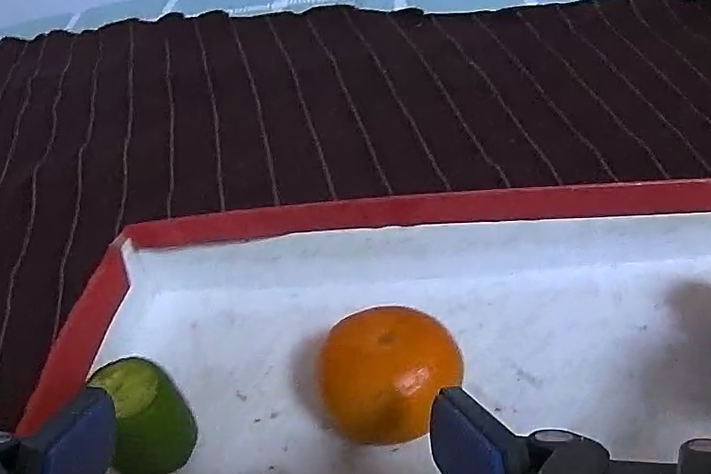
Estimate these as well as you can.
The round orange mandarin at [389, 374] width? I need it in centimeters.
4.4 cm
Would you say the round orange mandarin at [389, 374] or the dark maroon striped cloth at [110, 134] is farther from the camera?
the dark maroon striped cloth
